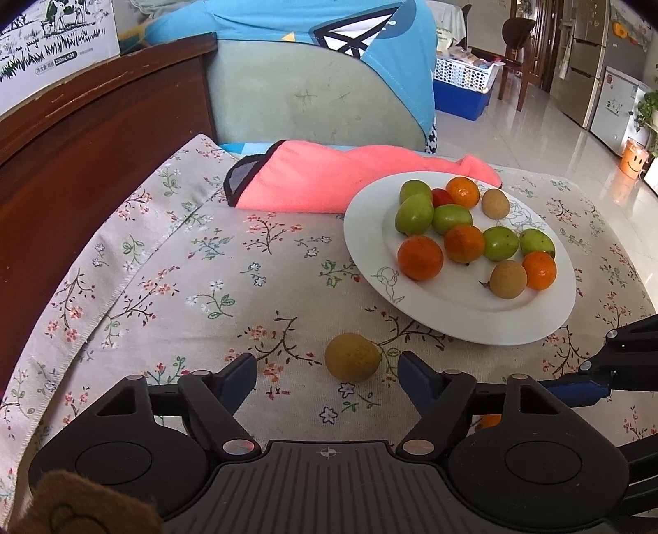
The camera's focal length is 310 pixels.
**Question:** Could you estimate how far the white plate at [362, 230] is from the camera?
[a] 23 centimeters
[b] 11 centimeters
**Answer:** [a]

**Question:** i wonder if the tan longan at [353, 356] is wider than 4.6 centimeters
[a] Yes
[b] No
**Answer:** [b]

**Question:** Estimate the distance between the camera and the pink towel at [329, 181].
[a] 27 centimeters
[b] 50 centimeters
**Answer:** [a]

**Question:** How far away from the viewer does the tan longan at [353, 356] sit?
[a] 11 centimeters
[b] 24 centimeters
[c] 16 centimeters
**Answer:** [c]

